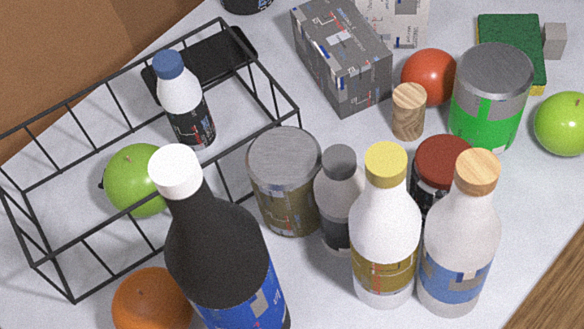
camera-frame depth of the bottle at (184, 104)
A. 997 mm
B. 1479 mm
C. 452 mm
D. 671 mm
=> D
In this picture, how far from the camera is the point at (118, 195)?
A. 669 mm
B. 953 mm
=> A
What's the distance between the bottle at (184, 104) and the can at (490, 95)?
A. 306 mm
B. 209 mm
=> A
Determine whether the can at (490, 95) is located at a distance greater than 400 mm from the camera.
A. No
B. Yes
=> B
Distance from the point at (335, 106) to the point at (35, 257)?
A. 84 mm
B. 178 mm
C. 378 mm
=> C
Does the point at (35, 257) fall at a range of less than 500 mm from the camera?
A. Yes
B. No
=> B
